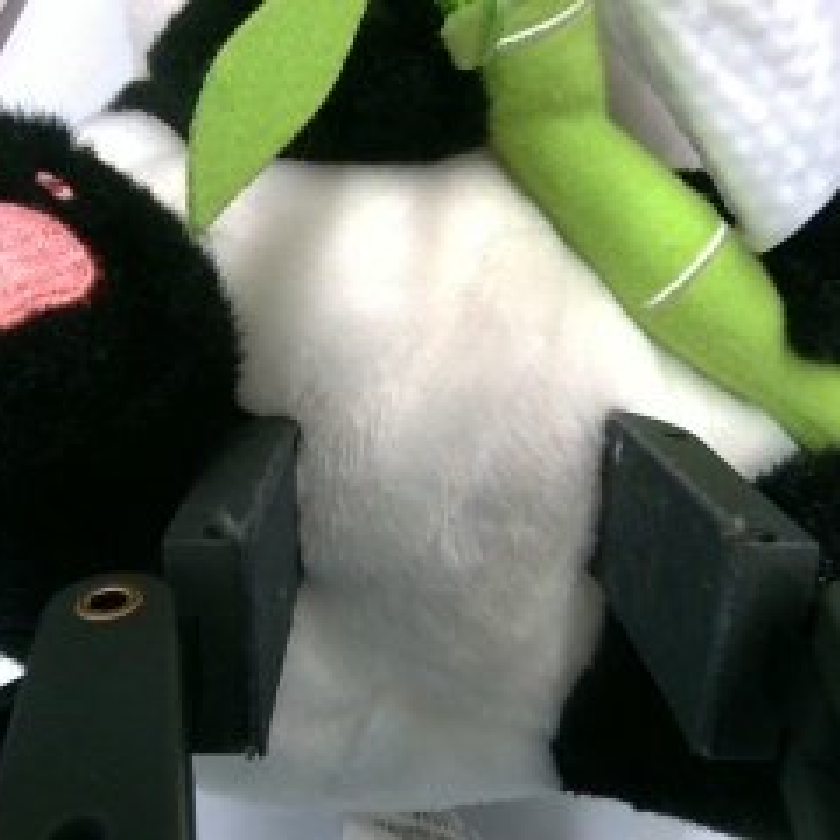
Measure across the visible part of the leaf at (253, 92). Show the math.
Real size ≈ 1.2 cm
Edges: (216, 60), (298, 131)
Size in the image = √((298 − 216)² + (131 − 60)²) = 108 px
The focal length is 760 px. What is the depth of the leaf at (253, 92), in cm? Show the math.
Depth = focal length × real size / size in the image = 760 × 1.2 / 108 = 8.4 cm
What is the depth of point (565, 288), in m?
0.10
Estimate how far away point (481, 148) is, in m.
0.10
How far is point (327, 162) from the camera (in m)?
0.10
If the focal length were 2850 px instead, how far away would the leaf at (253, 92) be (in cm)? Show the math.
Depth = focal length × real size / size in the image = 2850 × 1.2 / 108 = 31.7 cm
